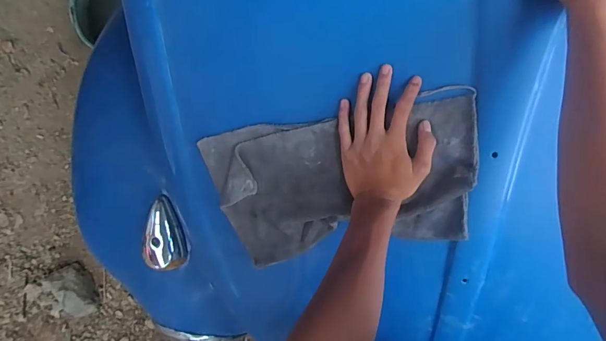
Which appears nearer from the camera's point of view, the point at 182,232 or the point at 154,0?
the point at 154,0

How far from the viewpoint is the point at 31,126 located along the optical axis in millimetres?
1484

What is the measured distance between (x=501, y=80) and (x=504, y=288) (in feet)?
0.937

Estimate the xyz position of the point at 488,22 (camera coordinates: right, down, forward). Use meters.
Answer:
(0.211, -0.168, 0.449)

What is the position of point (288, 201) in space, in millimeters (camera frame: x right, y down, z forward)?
(-21, 43, 549)

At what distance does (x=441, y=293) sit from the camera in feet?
1.855

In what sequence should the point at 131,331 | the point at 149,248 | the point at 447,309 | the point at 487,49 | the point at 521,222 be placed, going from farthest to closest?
1. the point at 131,331
2. the point at 149,248
3. the point at 447,309
4. the point at 521,222
5. the point at 487,49

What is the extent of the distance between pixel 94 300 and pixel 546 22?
65.17 inches

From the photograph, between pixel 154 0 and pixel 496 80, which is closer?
pixel 496 80

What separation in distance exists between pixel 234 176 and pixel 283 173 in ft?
0.241

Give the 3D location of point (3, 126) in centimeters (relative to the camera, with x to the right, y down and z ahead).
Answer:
(-114.4, -16.9, 151.3)

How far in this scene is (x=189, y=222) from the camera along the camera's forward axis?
678mm

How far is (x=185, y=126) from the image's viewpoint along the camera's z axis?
576mm

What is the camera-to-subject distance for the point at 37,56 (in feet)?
4.728

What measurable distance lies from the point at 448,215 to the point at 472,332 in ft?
0.681

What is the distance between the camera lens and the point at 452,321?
1.901 ft

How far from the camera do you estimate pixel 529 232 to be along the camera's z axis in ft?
1.676

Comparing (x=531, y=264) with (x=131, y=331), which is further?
(x=131, y=331)

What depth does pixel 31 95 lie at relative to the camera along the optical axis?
4.942 ft

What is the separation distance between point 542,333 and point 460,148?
1.066 feet

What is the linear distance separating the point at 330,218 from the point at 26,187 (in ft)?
4.895

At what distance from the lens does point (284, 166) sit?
541 millimetres

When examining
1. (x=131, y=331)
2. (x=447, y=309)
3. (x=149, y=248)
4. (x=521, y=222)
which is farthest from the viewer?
(x=131, y=331)
